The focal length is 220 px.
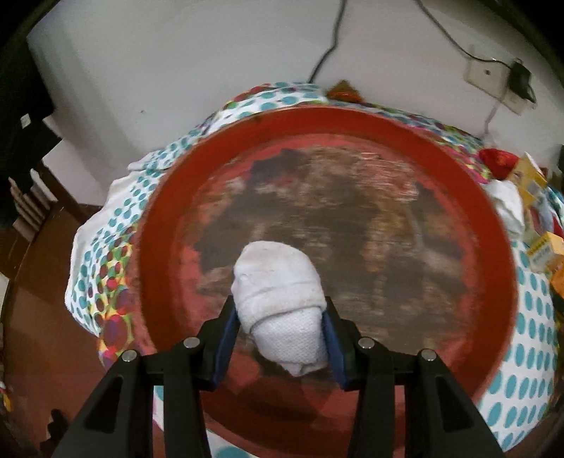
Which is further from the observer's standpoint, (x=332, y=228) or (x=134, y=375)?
(x=332, y=228)

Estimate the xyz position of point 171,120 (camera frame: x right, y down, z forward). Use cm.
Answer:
(-27.7, -31.6, 44.2)

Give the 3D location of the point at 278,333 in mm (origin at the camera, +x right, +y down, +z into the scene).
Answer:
(0, 41, 93)

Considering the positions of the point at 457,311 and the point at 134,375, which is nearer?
the point at 134,375

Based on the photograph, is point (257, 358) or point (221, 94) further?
point (221, 94)

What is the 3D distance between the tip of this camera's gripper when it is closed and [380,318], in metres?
0.072

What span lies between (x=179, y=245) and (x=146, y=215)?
4.0 centimetres

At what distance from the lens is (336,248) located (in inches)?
6.38

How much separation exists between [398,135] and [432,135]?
0.425 feet

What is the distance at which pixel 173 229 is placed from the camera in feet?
0.573

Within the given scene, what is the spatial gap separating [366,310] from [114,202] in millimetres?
579

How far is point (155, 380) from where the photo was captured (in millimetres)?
60

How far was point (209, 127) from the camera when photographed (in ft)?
1.025

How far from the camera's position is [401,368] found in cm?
6.1

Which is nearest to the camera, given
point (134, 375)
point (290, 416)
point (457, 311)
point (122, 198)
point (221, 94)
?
point (134, 375)

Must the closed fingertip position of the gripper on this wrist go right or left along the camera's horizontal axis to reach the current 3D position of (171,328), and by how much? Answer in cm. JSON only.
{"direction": "left", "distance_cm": 7.0}

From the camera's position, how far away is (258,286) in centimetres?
10.3

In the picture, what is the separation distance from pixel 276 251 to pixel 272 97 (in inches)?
10.86

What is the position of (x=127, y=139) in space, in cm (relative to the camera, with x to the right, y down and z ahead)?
(-48.3, -33.3, 51.0)

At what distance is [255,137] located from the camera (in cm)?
22.5

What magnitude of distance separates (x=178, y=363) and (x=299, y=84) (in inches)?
16.23

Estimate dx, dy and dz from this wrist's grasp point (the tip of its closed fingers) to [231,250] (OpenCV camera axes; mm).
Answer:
(-37, -29, 36)

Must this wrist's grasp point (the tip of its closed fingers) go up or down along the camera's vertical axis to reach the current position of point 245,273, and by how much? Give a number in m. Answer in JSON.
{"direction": "up", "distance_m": 0.020}

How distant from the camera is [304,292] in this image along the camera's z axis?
0.329ft

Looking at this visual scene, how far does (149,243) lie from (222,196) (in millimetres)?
84

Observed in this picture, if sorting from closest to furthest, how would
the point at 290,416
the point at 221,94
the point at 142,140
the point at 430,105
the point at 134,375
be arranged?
the point at 134,375, the point at 290,416, the point at 430,105, the point at 221,94, the point at 142,140

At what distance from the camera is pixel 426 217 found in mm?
172
